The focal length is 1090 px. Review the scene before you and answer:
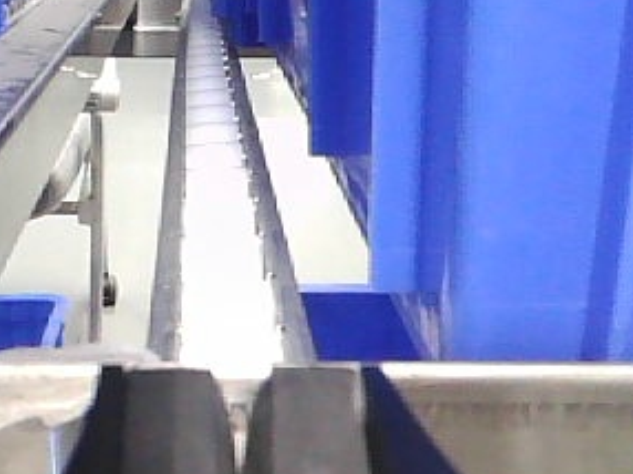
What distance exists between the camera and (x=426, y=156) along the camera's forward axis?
21.6 cm

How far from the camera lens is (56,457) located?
0.595ft

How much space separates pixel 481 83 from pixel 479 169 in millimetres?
15

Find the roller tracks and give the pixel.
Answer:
[215,207]

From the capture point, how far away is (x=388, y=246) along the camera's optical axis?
22.7 centimetres

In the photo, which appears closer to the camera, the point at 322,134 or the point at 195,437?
the point at 195,437

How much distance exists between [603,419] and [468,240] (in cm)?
3.6

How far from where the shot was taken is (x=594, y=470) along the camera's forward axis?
0.609ft

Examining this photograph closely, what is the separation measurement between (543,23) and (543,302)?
49 mm

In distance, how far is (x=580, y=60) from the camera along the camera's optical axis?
0.610 ft

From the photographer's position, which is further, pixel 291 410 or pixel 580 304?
pixel 580 304

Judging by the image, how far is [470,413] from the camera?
180mm

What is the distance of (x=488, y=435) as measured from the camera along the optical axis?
0.593 ft

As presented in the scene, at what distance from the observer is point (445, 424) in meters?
0.179

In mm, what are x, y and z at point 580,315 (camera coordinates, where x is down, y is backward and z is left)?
(14, -200, -46)

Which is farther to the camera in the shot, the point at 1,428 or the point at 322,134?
the point at 322,134

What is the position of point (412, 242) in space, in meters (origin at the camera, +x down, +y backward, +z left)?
(0.001, -0.225, -0.019)

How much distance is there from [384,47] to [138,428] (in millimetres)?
137
